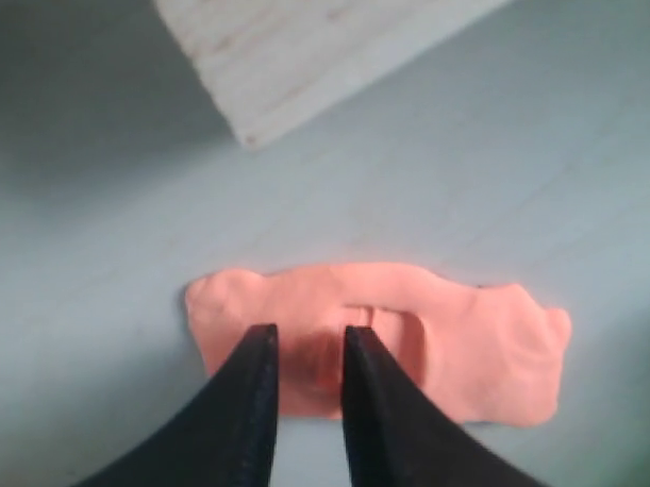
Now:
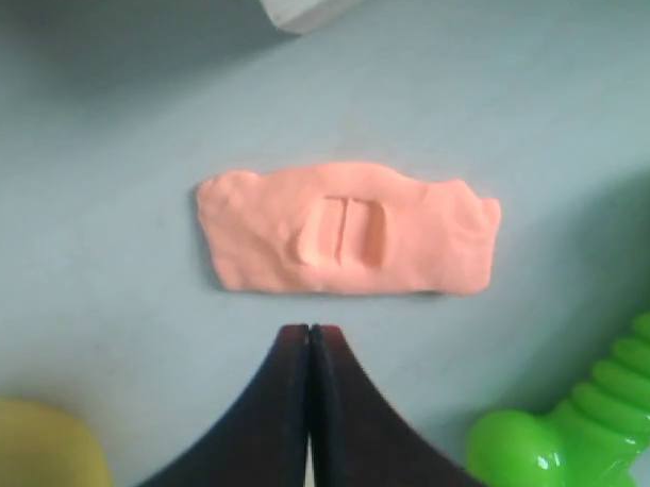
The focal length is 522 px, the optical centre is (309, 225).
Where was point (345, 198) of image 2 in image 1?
[370, 306]
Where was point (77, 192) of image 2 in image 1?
[41, 294]
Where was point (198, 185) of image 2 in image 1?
[187, 286]
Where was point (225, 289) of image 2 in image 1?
hidden
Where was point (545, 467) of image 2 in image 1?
out of view
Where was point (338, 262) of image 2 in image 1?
hidden
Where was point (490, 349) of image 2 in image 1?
[555, 485]
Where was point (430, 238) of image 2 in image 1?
[481, 359]
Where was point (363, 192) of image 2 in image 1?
[393, 301]
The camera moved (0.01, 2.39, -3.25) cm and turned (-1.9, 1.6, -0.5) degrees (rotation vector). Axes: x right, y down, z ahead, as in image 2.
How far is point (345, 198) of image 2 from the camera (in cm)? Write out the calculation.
Match in image 1: (370, 306)
Lens distortion: small
With the camera's turn undone = (370, 306) rotated by (1.9, -1.6, 0.5) degrees = (354, 289)
Parallax in y = 289 - 198 = 91 px
Pixels from centre = 289 - 225 = 64 px
Depth = (focal length × move down - pixels from centre × move ahead) / parallax = (522 × 2.39 - 64 × (-3.25)) / 91 = (1247.58 - (-208)) / 91 = 1455.58 / 91 = 16.0 cm
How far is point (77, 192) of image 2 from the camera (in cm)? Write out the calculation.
Match in image 1: (41, 294)
Lens distortion: small
With the camera's turn undone = (41, 294) rotated by (1.9, -1.6, 0.5) degrees = (23, 275)
Parallax in y = 275 - 192 = 83 px
Pixels from centre = 275 - 225 = 50 px
Depth = (focal length × move down - pixels from centre × move ahead) / parallax = (522 × 2.39 - 50 × (-3.25)) / 83 = (1247.58 - (-162.5)) / 83 = 1410.08 / 83 = 17.0 cm
